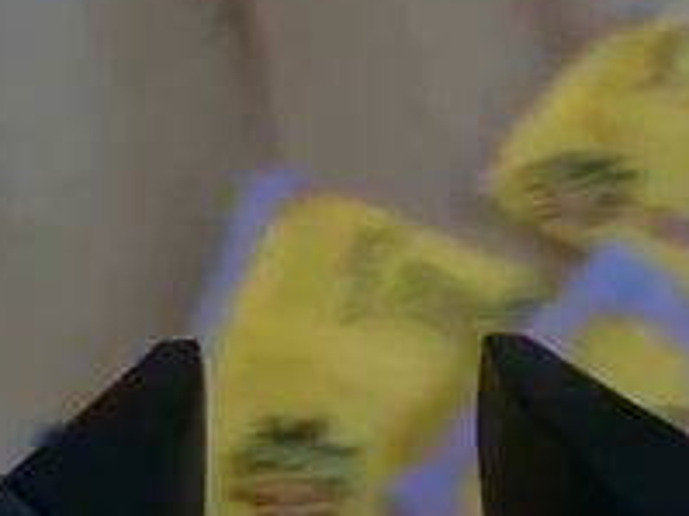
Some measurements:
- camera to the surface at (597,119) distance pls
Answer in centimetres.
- approximately 26.6 centimetres
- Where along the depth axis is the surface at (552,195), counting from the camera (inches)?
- approximately 10.0 inches
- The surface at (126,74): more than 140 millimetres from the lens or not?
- yep
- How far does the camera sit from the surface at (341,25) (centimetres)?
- approximately 28.1 centimetres
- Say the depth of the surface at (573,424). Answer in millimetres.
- approximately 87 millimetres
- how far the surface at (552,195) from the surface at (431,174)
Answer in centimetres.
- approximately 2.7 centimetres
